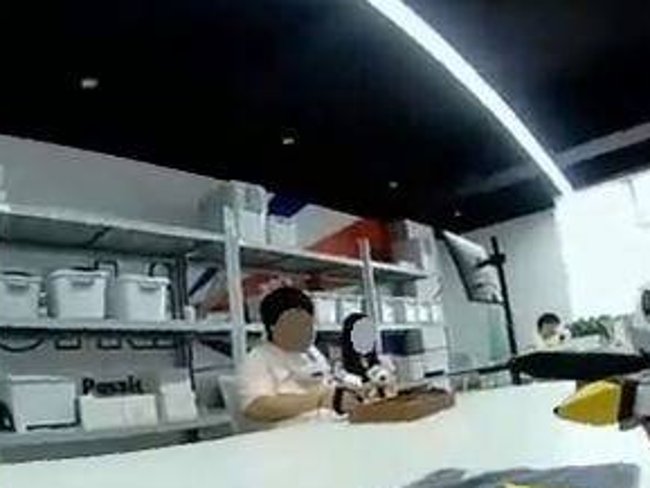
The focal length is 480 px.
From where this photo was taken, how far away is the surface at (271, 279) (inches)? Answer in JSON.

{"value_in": 161.7}

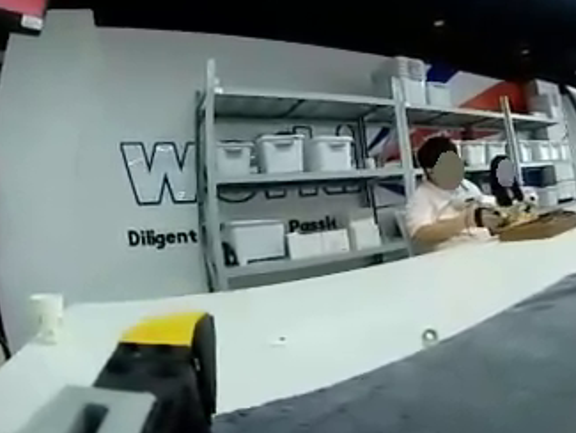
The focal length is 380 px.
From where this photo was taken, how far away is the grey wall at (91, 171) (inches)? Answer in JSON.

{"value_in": 99.0}

